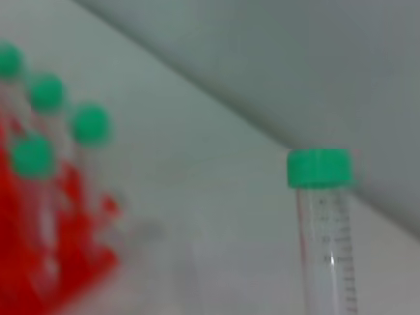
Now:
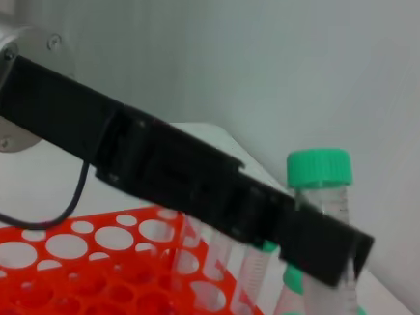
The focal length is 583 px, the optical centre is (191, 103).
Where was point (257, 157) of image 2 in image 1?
[85, 13]
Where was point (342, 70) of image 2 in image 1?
out of view
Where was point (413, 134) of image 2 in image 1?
out of view
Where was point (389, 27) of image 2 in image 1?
out of view
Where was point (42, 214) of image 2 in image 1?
out of view
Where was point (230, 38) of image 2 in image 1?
out of view
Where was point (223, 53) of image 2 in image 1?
out of view
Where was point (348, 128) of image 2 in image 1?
out of view
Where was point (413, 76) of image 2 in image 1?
out of view
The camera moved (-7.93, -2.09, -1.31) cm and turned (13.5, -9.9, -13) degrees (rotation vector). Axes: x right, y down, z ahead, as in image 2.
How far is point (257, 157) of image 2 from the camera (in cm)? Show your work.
Same point in image 1: (85, 13)
Lens distortion: small
Corrected for the turn = (85, 13) rotated by (-13.5, 9.9, 13) degrees = (194, 141)
Shift in x = 194 - 257 = -63 px
Pixels from centre = 194 - 191 = 3 px
Depth = (focal length × move right - pixels from centre × move ahead) / shift = (583 × (-7.93) - 3 × (-1.31)) / (-63) = (-4623.19 - (-3.93)) / (-63) = -4619.26 / (-63) = 73.3 cm
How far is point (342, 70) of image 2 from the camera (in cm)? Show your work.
Same point in image 1: out of view, so can't triangulate
Depth ≈ 61.6 cm
